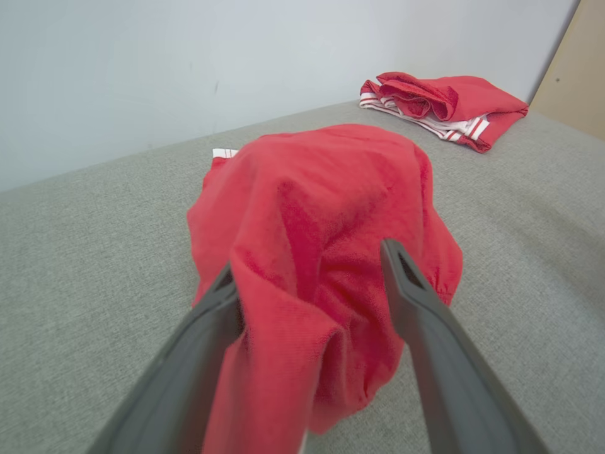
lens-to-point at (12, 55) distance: 0.310 m
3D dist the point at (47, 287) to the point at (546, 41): 1.341 m
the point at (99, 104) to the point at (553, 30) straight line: 1.266 m
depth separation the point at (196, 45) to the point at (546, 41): 0.498 m
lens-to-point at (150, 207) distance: 0.232 m
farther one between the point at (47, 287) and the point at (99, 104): The point at (99, 104)
